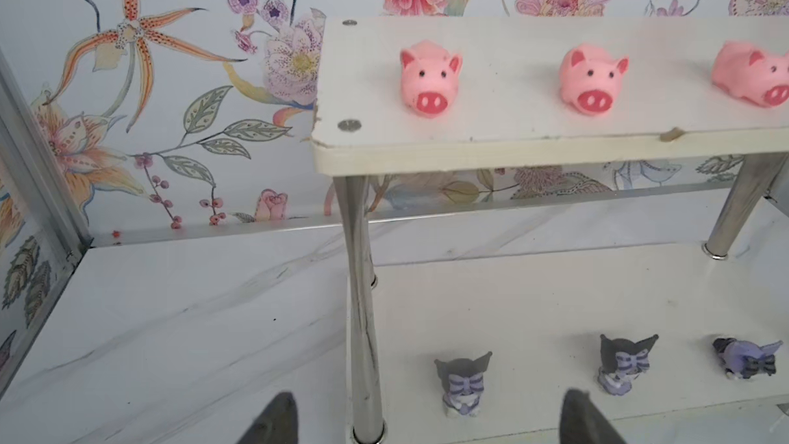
Question: If you stood in front of the camera looking at it, would the small pink plastic pig at pixel (590, 73) be on your left?
Answer: Yes

Question: Which direction, left or right, in the camera's frame, would you tell someone to slide the small pink plastic pig at pixel (590, 73) so it sits level with the gripper side to side?
Answer: Left

